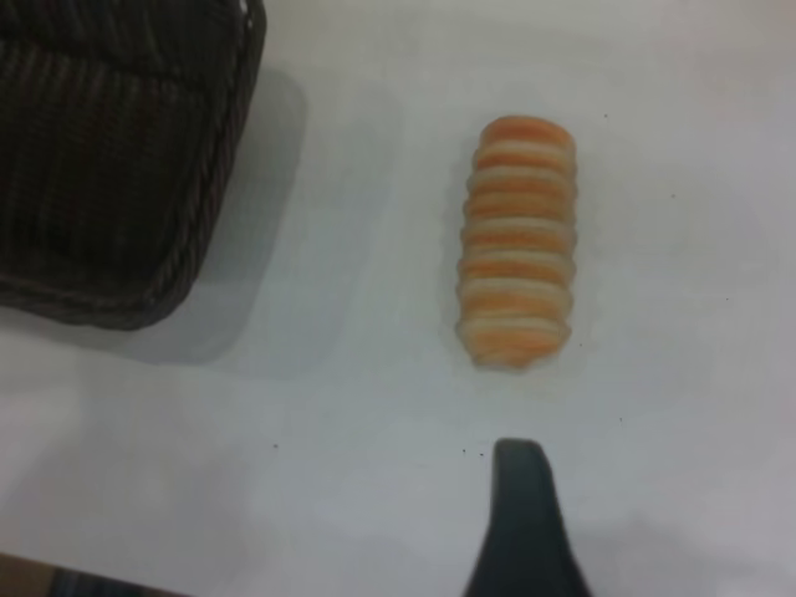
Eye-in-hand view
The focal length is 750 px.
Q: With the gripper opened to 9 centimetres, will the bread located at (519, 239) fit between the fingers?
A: Yep
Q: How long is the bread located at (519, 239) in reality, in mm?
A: 141 millimetres
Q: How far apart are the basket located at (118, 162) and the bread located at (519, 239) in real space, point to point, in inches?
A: 10.1 inches
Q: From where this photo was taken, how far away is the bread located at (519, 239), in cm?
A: 40.4 centimetres
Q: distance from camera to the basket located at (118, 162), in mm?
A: 478 millimetres
